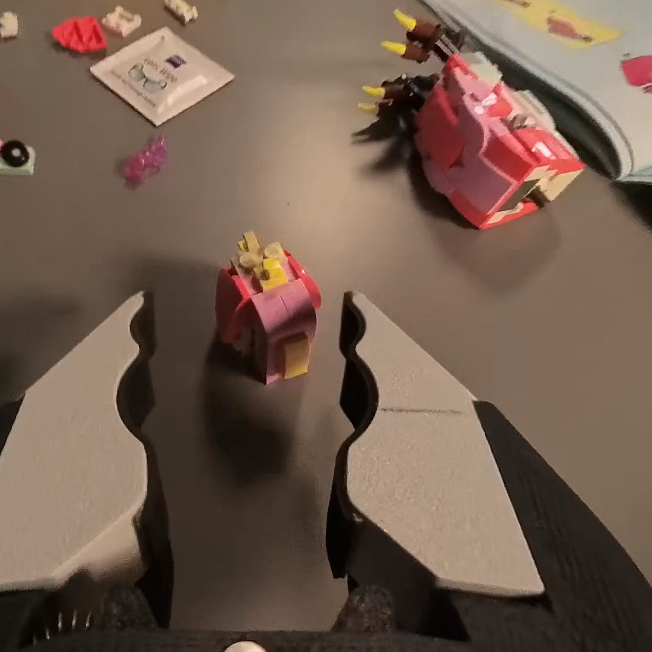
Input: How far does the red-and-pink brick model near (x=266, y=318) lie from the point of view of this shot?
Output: approximately 13.5 cm
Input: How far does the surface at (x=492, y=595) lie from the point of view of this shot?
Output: approximately 6.5 cm
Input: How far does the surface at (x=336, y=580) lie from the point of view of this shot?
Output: approximately 14.0 cm
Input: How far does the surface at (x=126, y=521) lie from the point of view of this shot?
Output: approximately 6.5 cm
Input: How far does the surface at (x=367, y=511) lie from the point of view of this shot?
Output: approximately 7.2 cm
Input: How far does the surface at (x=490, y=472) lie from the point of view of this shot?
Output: approximately 8.2 cm
